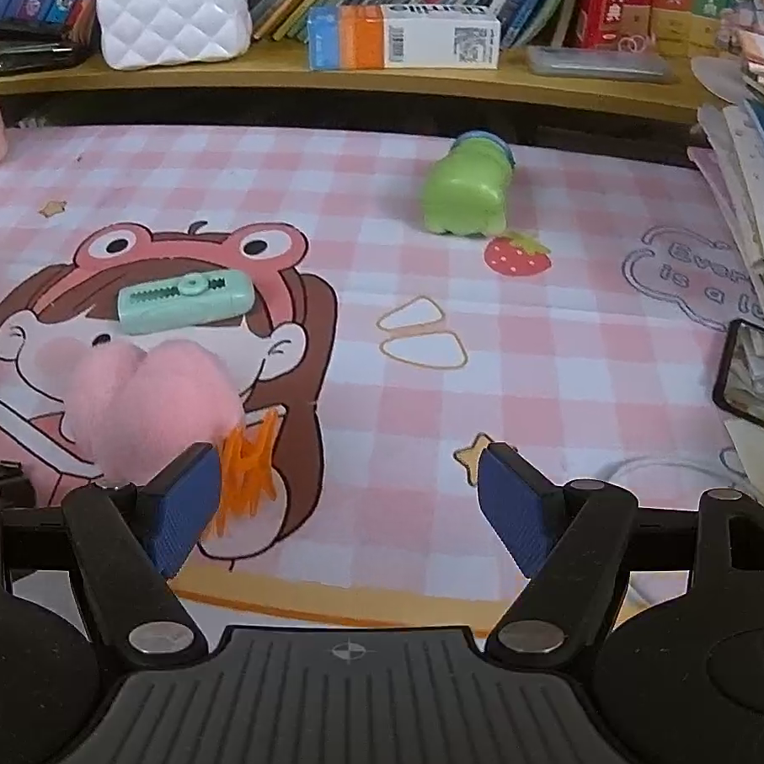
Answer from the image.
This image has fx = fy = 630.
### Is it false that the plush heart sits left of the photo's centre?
no

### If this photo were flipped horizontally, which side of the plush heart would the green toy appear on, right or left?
left

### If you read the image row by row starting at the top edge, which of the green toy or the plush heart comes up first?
the green toy

